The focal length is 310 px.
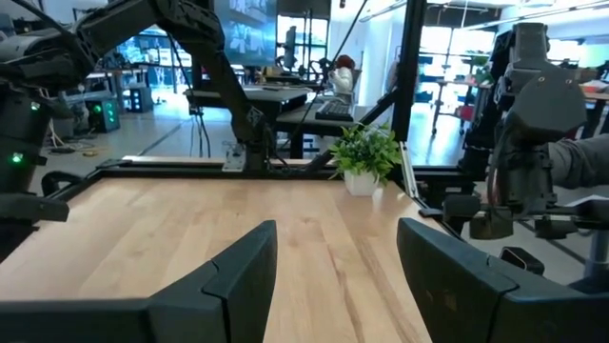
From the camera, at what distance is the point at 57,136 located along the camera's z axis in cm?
384.2

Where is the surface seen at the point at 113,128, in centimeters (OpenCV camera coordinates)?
(-295.5, -71.3, 467.9)

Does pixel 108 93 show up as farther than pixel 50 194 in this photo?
Yes

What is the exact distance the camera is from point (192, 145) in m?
3.697

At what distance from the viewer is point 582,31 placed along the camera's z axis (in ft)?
12.990

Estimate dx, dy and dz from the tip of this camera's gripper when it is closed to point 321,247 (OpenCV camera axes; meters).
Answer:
(0.013, 0.097, 0.385)

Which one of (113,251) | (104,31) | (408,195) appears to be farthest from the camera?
(408,195)

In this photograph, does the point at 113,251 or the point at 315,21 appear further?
the point at 315,21

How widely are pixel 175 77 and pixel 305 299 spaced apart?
493.7 cm

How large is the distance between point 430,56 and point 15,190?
16.134ft

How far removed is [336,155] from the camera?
0.681 meters

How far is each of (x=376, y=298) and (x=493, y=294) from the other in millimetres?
358

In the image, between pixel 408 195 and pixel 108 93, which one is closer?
pixel 408 195

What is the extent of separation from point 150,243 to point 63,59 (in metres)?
0.275

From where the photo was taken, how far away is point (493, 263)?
7.0cm

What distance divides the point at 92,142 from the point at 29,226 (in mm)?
4435

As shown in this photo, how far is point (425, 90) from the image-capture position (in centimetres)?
449.4

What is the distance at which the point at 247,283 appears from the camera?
7.1 centimetres

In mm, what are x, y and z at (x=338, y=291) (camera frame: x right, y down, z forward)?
(41, 150, 398)

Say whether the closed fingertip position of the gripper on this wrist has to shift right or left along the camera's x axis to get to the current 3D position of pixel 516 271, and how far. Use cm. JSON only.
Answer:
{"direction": "right", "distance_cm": 3.5}

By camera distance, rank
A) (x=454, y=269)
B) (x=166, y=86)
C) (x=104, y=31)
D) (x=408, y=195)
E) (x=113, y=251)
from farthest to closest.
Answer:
(x=166, y=86) > (x=408, y=195) > (x=113, y=251) > (x=104, y=31) > (x=454, y=269)

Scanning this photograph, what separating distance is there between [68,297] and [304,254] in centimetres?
30.2

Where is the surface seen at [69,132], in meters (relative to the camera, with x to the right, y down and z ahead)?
(-3.164, -0.559, 4.074)

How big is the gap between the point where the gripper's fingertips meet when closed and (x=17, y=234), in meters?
0.369

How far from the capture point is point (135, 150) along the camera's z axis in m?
3.736

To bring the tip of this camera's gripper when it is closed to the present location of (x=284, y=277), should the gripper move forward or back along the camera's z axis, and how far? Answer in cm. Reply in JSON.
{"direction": "forward", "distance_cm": 31.1}

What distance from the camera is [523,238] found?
7.392 ft
